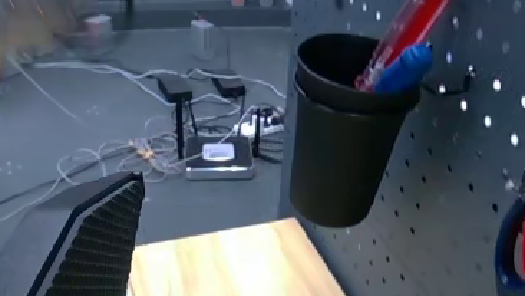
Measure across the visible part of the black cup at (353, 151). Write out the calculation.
True span ≈ 12.1 cm
Edge pixels: (350, 224), (360, 36)
Span in the image = sqrt((360 - 350)^2 + (224 - 36)^2) = 188 px
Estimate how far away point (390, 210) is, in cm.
44.9
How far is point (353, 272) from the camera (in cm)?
53.5
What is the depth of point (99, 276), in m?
0.081
